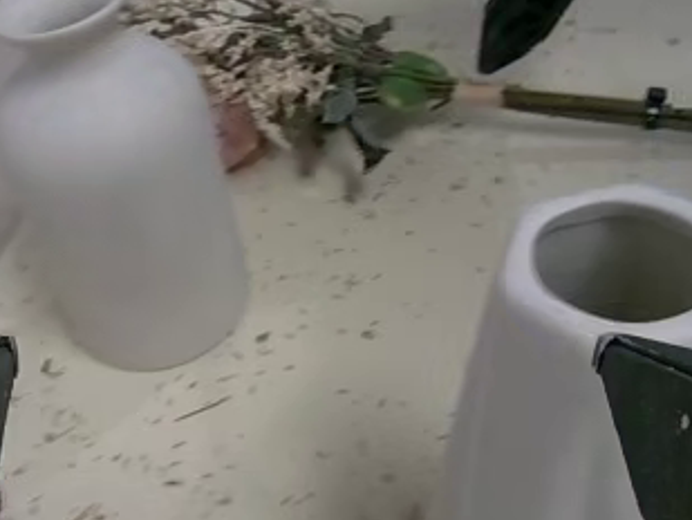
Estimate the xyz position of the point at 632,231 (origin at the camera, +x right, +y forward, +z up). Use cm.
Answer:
(5.2, 17.0, 0.5)

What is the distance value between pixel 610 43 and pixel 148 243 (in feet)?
0.912

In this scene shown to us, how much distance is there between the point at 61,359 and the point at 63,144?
4.47 inches

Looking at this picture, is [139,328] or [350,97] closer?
[139,328]

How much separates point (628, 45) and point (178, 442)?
11.91 inches

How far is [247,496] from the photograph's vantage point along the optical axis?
0.292 m

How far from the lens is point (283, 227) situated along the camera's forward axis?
1.290ft

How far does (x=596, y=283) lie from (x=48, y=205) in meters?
0.181

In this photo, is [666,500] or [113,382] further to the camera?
[113,382]

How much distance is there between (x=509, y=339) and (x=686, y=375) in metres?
0.063

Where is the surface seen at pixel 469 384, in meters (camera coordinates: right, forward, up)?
(0.023, 0.169, -0.024)

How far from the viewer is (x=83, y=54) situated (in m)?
0.270

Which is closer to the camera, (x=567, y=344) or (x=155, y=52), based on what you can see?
(x=567, y=344)

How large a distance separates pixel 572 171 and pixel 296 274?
12.9cm

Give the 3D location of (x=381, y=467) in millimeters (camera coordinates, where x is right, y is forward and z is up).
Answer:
(11, 295, -70)

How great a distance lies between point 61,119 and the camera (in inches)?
10.57

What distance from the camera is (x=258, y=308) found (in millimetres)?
358

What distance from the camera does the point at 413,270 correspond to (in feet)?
1.194

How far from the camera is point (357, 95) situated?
39.3 cm

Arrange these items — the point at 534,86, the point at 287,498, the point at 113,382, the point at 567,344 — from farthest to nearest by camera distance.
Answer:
the point at 534,86 > the point at 113,382 > the point at 287,498 > the point at 567,344

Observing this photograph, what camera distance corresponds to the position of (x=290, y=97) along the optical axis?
15.06 inches

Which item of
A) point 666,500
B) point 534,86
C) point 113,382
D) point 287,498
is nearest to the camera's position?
point 666,500

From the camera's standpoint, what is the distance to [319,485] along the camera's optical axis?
0.292 meters
